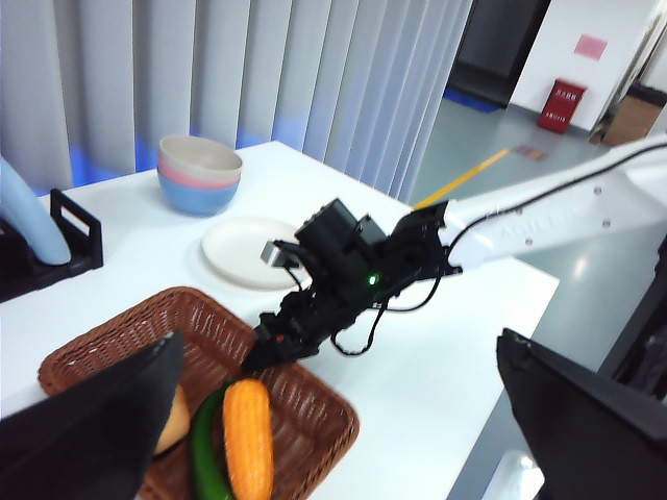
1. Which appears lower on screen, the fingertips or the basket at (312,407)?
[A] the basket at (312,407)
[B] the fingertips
A
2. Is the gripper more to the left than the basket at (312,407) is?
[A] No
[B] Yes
A
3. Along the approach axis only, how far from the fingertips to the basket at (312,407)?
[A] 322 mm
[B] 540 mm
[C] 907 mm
A
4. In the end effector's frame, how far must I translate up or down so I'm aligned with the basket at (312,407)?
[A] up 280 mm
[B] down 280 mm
B
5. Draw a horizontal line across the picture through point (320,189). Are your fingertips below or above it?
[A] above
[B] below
B
